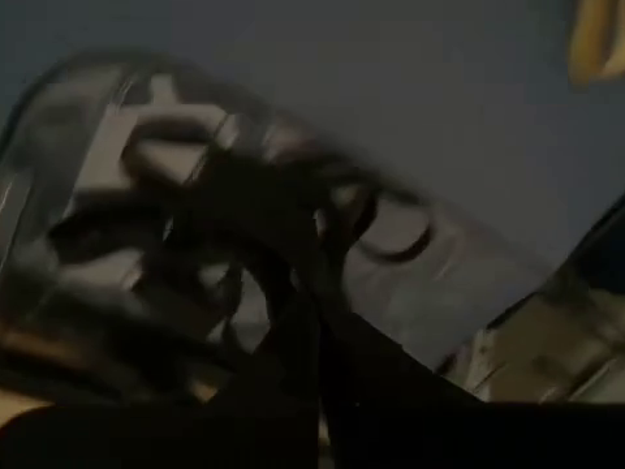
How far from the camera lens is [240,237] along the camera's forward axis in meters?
0.229

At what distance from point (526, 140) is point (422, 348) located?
164 millimetres

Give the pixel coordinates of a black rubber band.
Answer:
[427,242]

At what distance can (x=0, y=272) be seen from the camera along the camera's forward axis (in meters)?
0.204

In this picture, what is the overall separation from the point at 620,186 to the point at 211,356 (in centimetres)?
28.6

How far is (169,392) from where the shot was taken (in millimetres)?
262

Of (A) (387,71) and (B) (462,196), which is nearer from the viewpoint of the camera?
(A) (387,71)

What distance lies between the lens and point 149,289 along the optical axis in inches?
9.03

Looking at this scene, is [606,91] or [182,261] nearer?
[182,261]

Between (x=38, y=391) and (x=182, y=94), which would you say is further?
(x=38, y=391)

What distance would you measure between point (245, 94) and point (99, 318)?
14.8cm

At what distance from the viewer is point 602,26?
21.8cm

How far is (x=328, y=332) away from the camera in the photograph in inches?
3.24

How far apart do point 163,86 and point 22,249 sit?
0.110 metres

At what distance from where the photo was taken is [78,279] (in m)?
0.217

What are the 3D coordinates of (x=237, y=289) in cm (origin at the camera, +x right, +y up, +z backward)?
(-4.4, -3.2, -24.4)

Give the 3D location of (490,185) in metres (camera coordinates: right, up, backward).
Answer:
(0.107, 0.029, -0.264)

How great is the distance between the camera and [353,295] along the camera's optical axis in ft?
0.919
